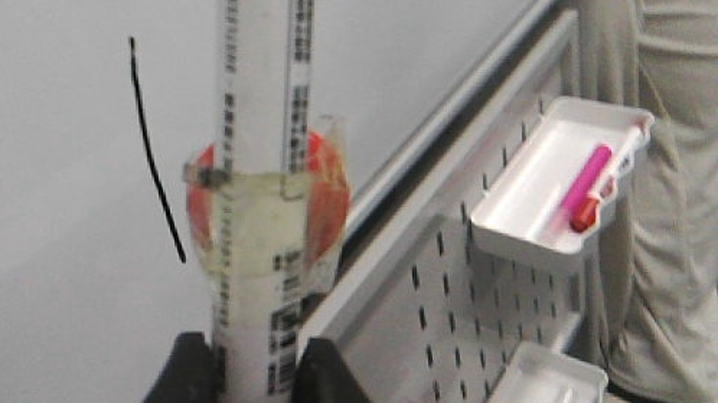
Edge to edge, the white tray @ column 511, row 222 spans 96 millimeters.
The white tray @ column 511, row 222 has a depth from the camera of 582 millimeters.
